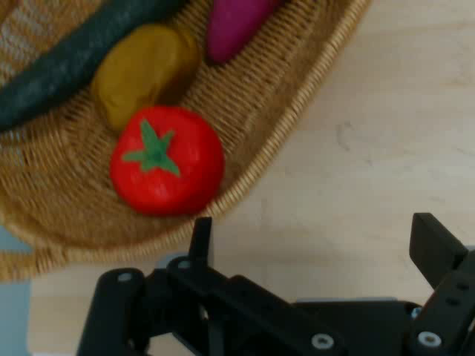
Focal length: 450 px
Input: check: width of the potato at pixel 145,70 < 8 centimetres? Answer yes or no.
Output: Yes.
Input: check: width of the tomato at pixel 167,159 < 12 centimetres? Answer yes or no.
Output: Yes.
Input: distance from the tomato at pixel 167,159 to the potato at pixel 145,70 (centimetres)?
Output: 6.6 centimetres or so.
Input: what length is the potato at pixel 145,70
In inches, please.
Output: It measures roughly 3.1 inches.
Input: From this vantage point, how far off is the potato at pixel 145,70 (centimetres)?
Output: 29.9 centimetres.
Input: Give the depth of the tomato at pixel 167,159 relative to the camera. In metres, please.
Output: 0.276 metres.
